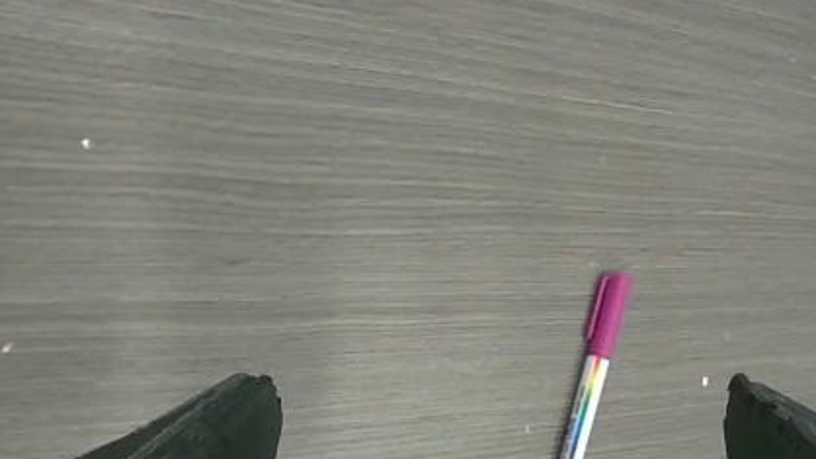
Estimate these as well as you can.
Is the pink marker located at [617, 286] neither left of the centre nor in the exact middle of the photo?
yes

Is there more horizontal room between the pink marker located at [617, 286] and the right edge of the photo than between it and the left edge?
no

